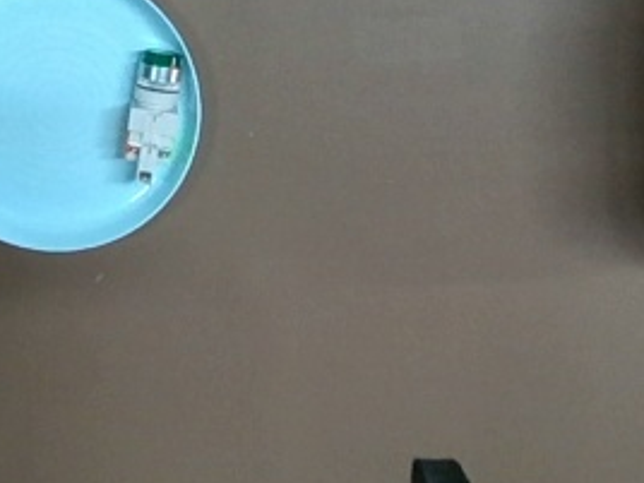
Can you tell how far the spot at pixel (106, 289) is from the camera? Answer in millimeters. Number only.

623

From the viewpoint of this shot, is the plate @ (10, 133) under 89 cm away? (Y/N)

Y

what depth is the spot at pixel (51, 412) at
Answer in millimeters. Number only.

648

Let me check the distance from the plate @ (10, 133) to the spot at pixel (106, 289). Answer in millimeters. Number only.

124

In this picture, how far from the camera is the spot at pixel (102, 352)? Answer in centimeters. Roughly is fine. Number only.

64

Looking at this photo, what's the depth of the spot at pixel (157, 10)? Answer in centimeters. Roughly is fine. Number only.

55

